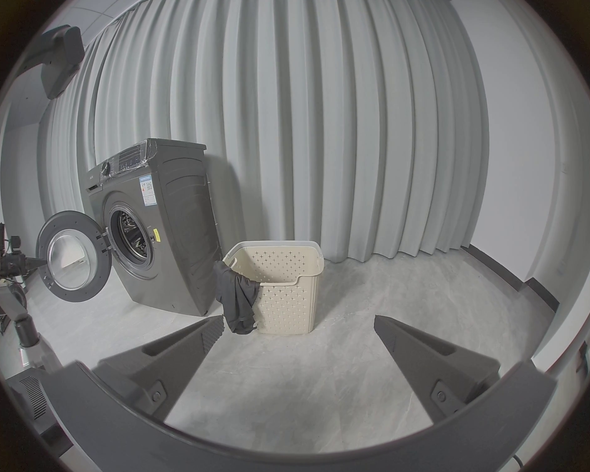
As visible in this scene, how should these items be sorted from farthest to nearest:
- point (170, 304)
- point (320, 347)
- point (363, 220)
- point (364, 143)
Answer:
point (363, 220)
point (364, 143)
point (170, 304)
point (320, 347)

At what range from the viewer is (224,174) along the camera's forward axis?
0.945 meters

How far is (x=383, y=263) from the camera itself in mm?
1140

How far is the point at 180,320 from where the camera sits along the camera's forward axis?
0.693m

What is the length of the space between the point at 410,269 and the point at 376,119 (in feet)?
3.423

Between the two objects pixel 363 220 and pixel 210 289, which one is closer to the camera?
pixel 210 289

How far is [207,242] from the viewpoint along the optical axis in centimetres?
81.2

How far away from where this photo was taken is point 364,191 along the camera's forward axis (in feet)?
3.179

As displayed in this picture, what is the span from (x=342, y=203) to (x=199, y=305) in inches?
38.80

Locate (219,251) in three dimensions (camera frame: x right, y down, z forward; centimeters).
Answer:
(-46.9, 9.9, 95.0)

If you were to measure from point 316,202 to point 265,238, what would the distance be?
0.439 meters

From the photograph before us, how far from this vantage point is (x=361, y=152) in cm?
88.7

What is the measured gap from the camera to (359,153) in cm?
89.4

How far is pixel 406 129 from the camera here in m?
0.765

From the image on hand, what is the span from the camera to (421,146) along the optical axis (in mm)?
794

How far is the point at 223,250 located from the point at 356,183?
39.35 inches

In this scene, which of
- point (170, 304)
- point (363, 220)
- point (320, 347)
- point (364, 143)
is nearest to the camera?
point (320, 347)

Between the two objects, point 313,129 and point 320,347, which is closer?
point 320,347

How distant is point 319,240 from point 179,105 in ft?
4.254

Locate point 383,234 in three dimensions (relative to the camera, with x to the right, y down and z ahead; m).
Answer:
(0.655, -0.014, 1.112)

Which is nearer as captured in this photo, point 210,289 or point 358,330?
point 358,330

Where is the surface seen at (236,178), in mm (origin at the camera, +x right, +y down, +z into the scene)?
(-352, -349, 913)

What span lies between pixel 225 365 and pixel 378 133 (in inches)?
54.60
